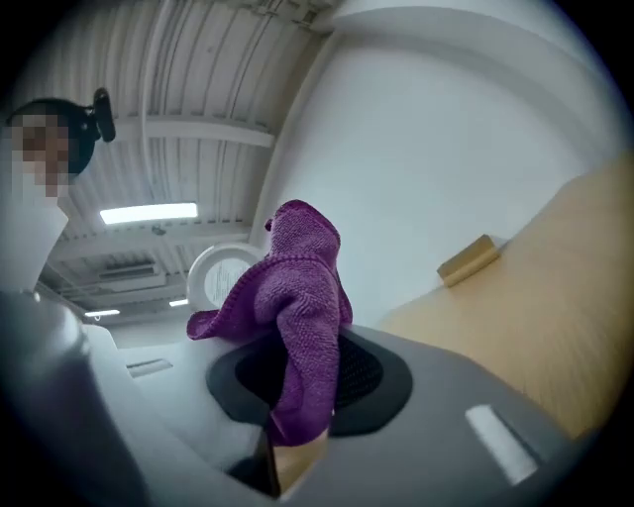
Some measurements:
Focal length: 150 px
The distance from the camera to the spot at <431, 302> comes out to 44.2 cm.
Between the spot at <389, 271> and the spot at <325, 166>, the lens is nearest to the spot at <389, 271>.
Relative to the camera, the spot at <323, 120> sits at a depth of 97.5 cm.
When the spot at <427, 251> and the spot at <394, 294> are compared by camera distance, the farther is the spot at <394, 294>.
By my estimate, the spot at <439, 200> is 52.1 cm from the camera.
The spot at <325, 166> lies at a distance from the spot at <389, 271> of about 84.5 cm.
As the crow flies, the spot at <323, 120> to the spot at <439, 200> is 103.7 cm.
